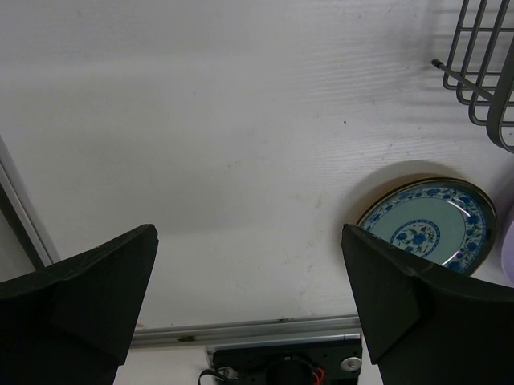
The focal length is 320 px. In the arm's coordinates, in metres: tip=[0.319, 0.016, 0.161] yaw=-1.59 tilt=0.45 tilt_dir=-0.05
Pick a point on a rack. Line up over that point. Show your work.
Rack: at (486, 95)
Where the gripper would land: (250, 145)
Offset right in the picture ≈ 0.135 m
Offset up in the picture ≈ 0.055 m
Picture right, in the arm's axes = (cos(yaw), sin(yaw)) = (cos(-1.59), sin(-1.59)) = (-0.019, -1.000)
Picture up, in the arm's axes = (-sin(yaw), cos(yaw)) = (1.000, -0.019)
Move = offset right * picture right + offset up * picture up = 0.135 * (-0.019, -1.000) + 0.055 * (1.000, -0.019) = (0.052, -0.136) m
Target = tip + move = (0.319, 0.016) + (0.052, -0.136) = (0.371, -0.120) m
Length of the move = sqrt(0.052^2 + (-0.136)^2) = 0.146 m
Lined up before moving (within 0.02 m)? 0.146 >= 0.02, so no
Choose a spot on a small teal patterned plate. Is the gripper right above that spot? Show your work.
Small teal patterned plate: at (439, 220)
Where the gripper would land: (250, 145)
Offset right in the picture ≈ 0.191 m
Offset up in the picture ≈ -0.080 m
Picture right, in the arm's axes = (cos(yaw), sin(yaw)) = (cos(-1.59), sin(-1.59)) = (-0.019, -1.000)
Picture up, in the arm's axes = (-sin(yaw), cos(yaw)) = (1.000, -0.019)
Move = offset right * picture right + offset up * picture up = 0.191 * (-0.019, -1.000) + (-0.080) * (1.000, -0.019) = (-0.084, -0.189) m
Target = tip + move = (0.319, 0.016) + (-0.084, -0.189) = (0.235, -0.173) m
Length of the move = sqrt((-0.084)^2 + (-0.189)^2) = 0.207 m
Lined up (within 0.02 m)? 0.207 >= 0.02, so no
